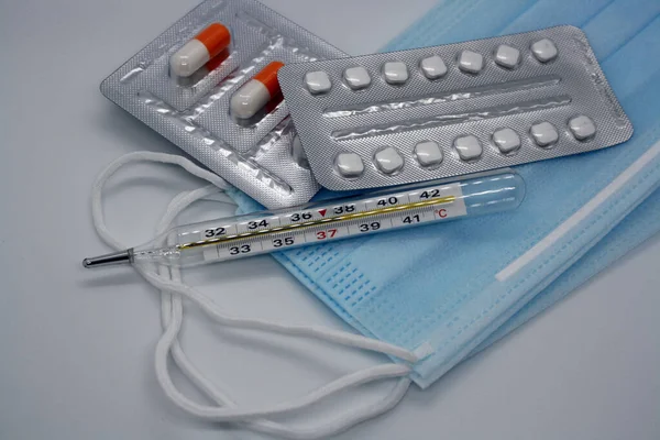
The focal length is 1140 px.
Does a 6 centimetres opening suffice to grasp the silver blister pack at (453, 109) across its width?
Answer: Yes.
How much length does the glass thermometer at (323, 222) have? Give it in cm. A rough figure will do. Don't use digits.
Answer: Thirteen centimetres.
How long does the orange and white capsule at (199, 50) measure from end to end? Give it in cm. A rough figure will do. Don't use digits.
Answer: Two centimetres.
Compare the real-world size of the thermometer metal tip at (109, 260) and the silver blister pack at (453, 109). Which is larger?
Answer: The silver blister pack.
